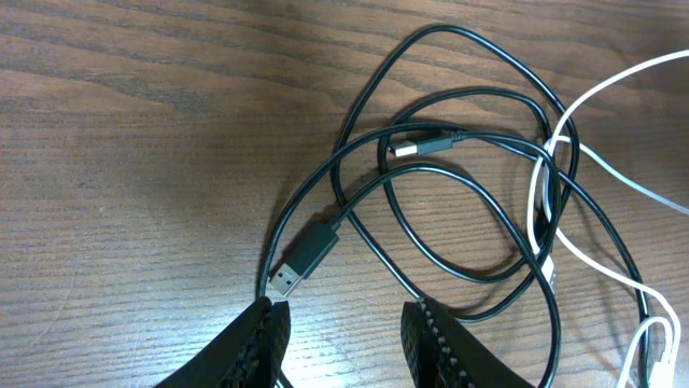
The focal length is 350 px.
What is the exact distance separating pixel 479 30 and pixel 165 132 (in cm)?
19.4

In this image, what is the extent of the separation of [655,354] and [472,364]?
279 millimetres

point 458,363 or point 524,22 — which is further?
point 524,22

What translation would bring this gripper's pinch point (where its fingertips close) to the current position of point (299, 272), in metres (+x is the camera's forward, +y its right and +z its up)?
(0.077, -0.022, -0.004)

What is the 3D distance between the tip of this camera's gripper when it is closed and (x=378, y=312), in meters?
0.10

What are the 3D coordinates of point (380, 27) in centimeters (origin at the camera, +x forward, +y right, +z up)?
(20.2, 1.9, 9.6)

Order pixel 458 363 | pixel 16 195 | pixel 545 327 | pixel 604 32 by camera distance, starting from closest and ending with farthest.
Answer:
pixel 458 363 < pixel 16 195 < pixel 545 327 < pixel 604 32

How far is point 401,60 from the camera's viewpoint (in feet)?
0.67

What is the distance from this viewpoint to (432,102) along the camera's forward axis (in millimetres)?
207

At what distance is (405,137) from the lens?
7.97 inches

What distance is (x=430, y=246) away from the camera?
0.20 metres

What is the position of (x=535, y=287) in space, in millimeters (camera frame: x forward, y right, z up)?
(221, 119, -59)

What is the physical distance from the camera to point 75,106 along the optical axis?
158mm

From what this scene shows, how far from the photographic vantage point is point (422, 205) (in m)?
0.20

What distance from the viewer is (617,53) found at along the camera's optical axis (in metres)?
0.25

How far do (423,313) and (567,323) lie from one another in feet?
0.63

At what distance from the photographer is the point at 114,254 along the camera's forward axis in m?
0.16

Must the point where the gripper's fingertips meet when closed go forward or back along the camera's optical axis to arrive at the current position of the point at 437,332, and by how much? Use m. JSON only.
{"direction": "back", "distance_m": 0.018}

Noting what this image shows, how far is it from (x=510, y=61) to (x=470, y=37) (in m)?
0.03

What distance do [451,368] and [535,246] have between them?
0.18 metres

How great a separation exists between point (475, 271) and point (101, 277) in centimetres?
19.5

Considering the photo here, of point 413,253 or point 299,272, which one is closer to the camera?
point 299,272

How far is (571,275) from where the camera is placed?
22.8cm

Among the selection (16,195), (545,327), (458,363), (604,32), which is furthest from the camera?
(604,32)

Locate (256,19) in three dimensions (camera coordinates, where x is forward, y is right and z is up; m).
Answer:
(0.183, -0.048, 0.092)

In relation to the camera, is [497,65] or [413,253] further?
[497,65]

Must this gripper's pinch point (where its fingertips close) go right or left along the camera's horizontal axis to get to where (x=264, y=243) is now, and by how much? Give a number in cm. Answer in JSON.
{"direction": "left", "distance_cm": 4.1}
